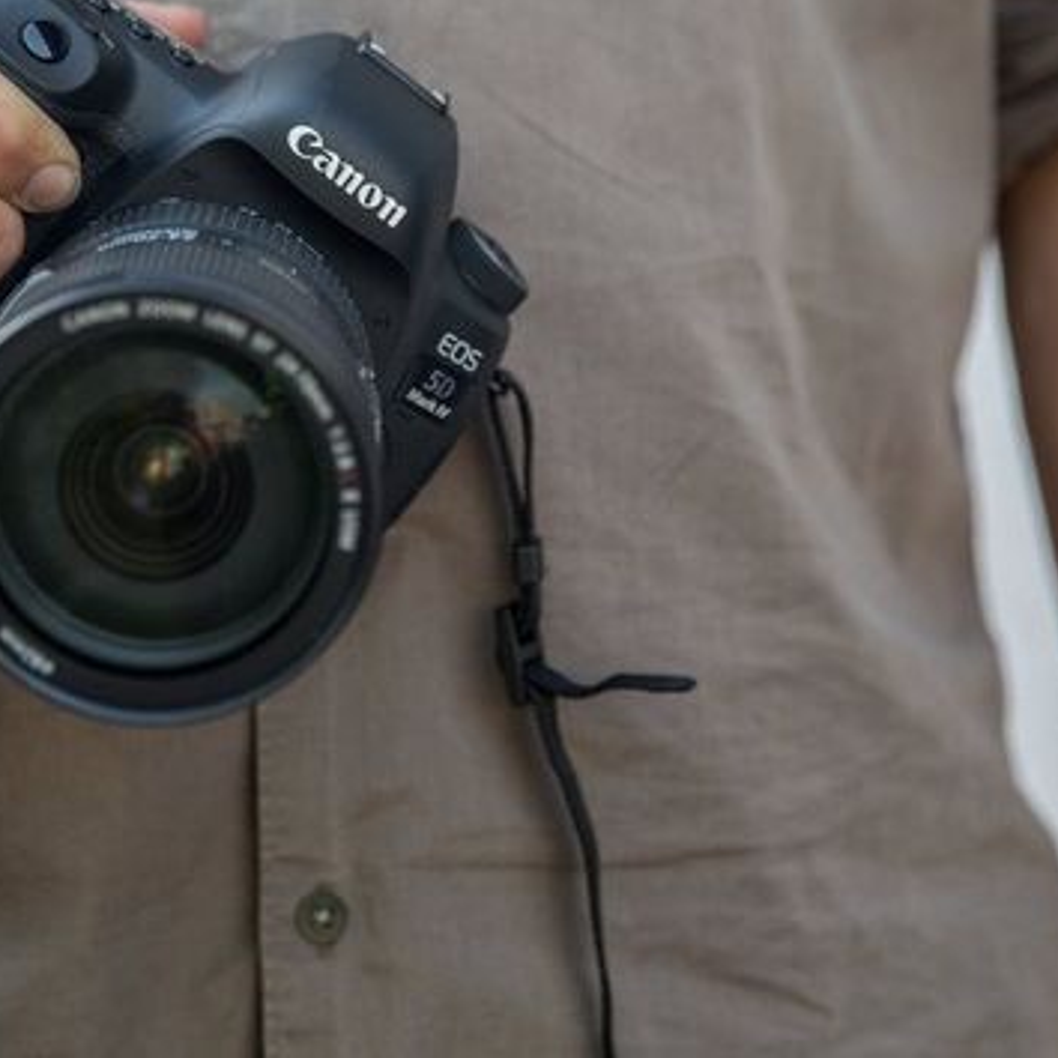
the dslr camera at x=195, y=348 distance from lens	29.3 inches
